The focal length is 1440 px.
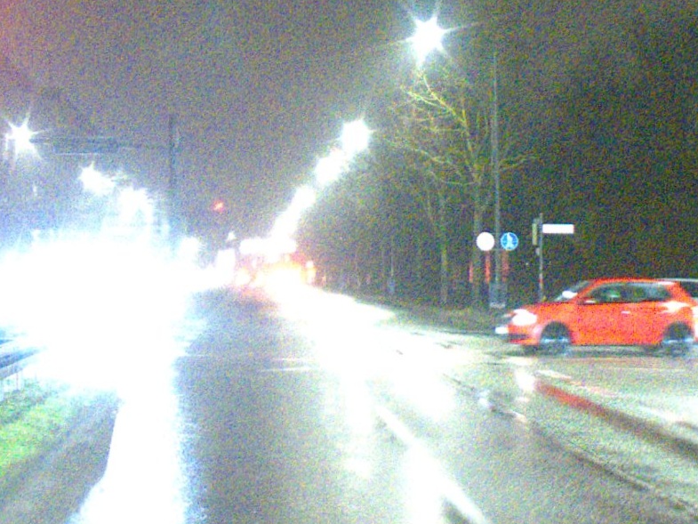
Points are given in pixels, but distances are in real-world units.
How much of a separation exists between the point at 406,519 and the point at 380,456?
316 cm

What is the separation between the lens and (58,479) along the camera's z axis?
10950mm

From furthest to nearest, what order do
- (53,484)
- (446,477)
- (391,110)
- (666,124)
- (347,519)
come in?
1. (666,124)
2. (391,110)
3. (446,477)
4. (53,484)
5. (347,519)

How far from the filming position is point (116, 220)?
137 feet

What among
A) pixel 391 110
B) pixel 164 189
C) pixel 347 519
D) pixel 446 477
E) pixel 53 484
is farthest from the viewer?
pixel 391 110

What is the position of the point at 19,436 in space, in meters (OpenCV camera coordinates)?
(-2.78, 1.40, 11.99)

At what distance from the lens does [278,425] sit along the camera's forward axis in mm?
15067

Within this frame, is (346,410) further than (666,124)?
No

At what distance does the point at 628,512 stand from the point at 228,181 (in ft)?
108

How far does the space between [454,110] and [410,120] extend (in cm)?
212

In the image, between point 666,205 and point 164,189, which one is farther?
point 666,205

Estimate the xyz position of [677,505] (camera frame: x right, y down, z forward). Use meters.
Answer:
(2.33, 1.65, 10.26)

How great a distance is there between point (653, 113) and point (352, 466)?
58.1 m

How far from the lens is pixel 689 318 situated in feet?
92.5

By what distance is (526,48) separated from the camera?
55.9 m

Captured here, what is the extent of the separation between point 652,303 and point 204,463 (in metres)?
17.4

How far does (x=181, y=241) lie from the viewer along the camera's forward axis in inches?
1655

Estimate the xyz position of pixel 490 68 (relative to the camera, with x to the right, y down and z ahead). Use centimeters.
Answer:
(556, -727, 5684)

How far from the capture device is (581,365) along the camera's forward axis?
2425cm

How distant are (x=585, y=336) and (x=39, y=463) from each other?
60.3 ft

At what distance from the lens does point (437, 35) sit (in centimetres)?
5365

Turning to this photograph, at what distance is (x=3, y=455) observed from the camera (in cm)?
1082
